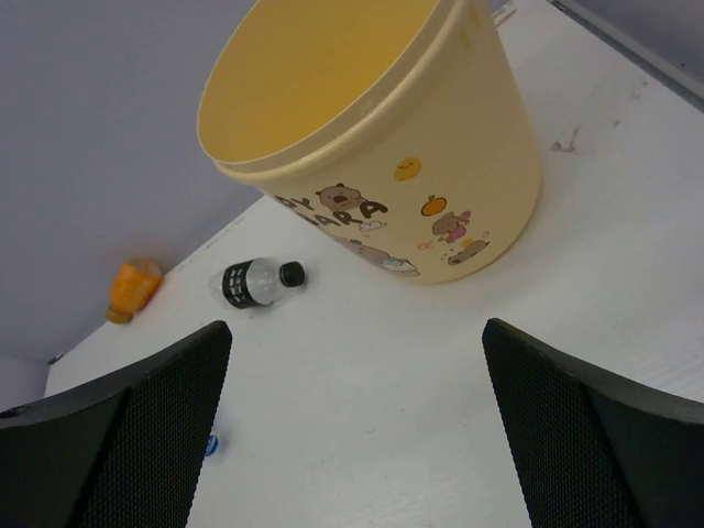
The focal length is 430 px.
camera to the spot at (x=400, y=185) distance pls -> 29.1 centimetres
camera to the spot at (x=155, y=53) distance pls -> 53.3 centimetres
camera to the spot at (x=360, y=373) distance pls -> 45.7 centimetres
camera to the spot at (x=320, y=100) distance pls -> 43.6 centimetres
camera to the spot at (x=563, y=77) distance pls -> 46.5 centimetres
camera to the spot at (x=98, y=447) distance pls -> 7.3 centimetres
